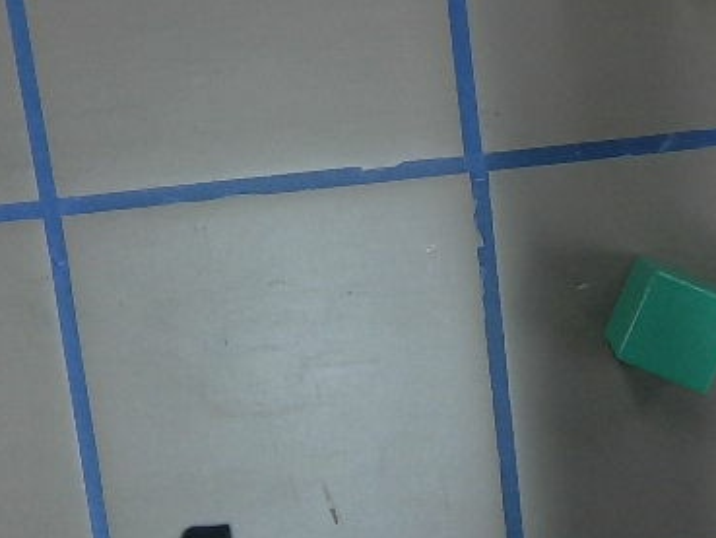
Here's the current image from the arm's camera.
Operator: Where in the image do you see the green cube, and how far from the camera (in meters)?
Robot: (672, 327), 0.439 metres
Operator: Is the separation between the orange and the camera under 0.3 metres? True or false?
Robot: I don't see an orange.
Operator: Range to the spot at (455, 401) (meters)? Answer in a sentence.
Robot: Looking through the camera, the spot at (455, 401) is about 0.512 metres away.
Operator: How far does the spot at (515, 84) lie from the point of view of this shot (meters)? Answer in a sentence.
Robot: The camera is separated from the spot at (515, 84) by 0.476 metres.
